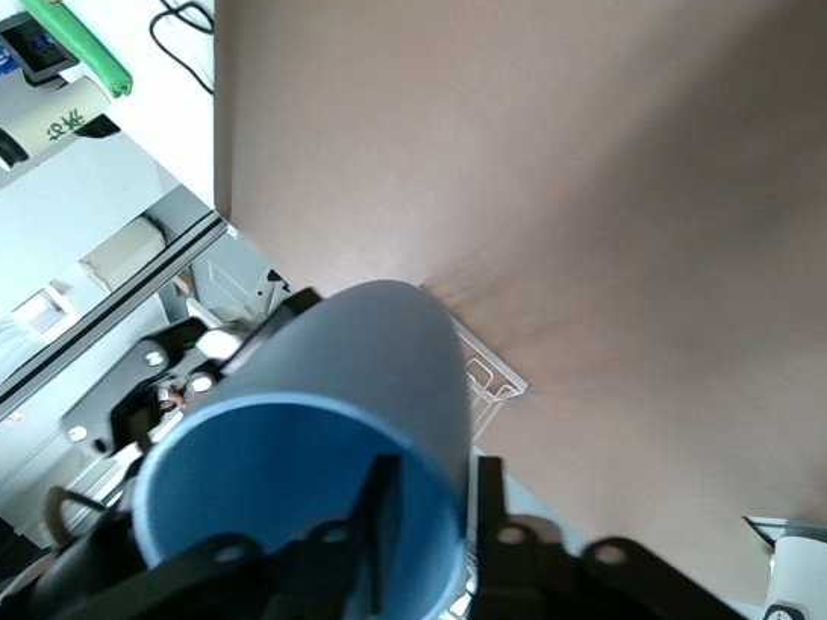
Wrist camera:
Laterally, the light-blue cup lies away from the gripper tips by 18mm to the left.
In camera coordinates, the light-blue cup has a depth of 145mm.
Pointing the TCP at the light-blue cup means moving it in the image up.
